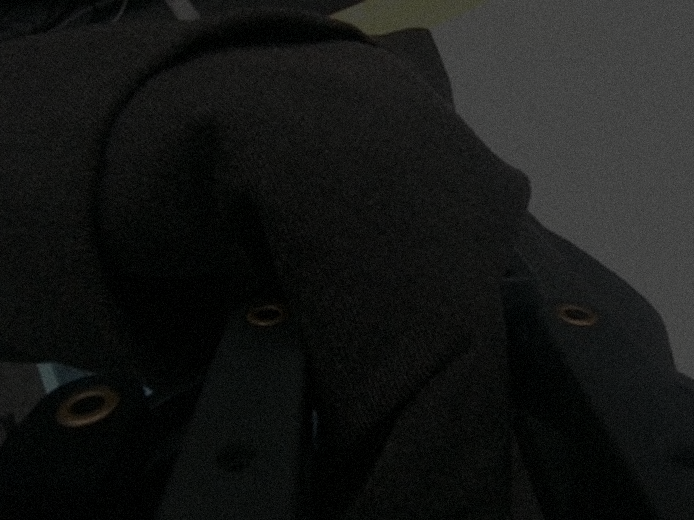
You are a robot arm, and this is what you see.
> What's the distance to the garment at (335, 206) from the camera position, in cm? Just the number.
7.1
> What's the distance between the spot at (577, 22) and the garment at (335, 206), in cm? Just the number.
51.4
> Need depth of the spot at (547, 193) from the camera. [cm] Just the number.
36.0
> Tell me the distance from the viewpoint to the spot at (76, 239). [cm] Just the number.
7.8
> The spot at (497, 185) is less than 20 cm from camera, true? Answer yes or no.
yes
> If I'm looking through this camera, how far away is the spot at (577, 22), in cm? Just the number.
46.5
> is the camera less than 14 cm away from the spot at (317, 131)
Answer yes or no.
yes
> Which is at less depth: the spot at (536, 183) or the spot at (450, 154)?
spot at (450, 154)
